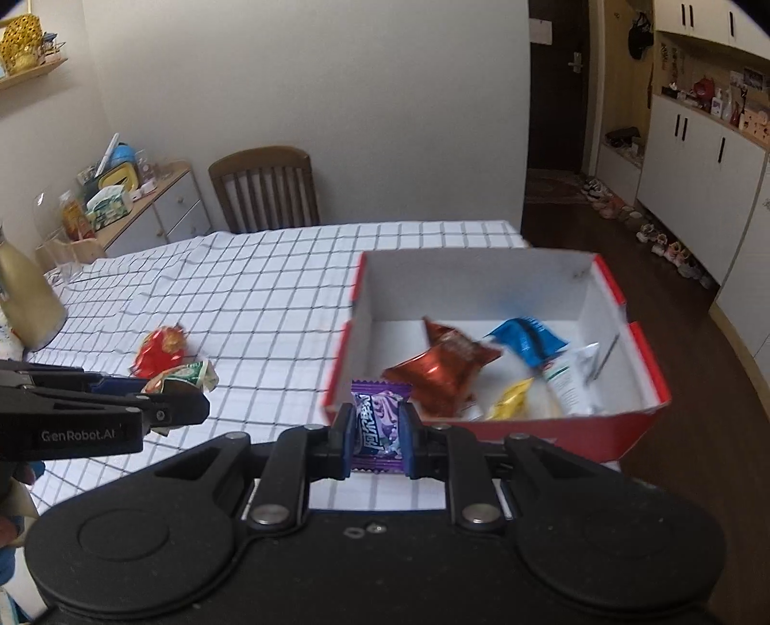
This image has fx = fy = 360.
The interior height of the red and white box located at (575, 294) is 102 mm.
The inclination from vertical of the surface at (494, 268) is 5 deg.
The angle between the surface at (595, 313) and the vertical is 2 deg.
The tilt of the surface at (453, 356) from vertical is 67 deg.
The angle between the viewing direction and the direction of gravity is 47 deg.
